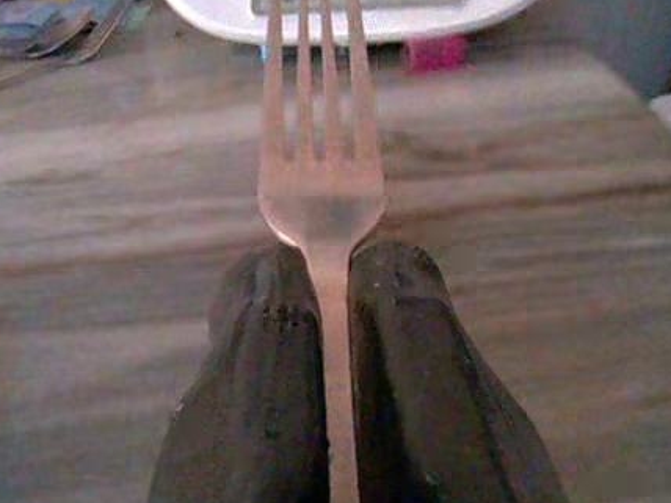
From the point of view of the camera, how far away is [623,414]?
17.3 cm

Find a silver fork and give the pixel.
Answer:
(320, 159)

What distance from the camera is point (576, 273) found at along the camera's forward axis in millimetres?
221

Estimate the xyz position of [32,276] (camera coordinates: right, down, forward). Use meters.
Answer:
(-0.120, 0.010, 0.241)

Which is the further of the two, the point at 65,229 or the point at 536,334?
the point at 65,229

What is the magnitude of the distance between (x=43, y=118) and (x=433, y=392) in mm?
377

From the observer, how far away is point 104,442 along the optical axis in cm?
17.4

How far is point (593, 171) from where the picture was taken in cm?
27.6

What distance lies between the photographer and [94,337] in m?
0.209

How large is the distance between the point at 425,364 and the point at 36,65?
0.470 m

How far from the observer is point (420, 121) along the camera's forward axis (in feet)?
1.085

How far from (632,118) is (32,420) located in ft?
0.961

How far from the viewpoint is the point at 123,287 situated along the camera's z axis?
23.1cm

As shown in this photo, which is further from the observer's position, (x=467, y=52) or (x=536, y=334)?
(x=467, y=52)

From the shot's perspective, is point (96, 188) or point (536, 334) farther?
point (96, 188)

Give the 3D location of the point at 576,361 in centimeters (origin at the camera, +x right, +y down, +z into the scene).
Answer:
(6.8, 3.1, 18.9)

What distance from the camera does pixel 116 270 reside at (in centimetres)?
24.0

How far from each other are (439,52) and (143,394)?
28.7 cm
